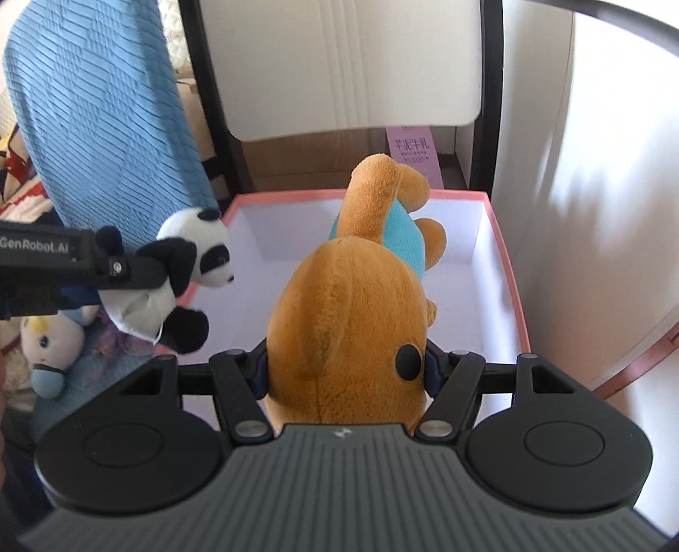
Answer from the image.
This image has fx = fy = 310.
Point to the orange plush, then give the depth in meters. x=352, y=323, 0.10 meters
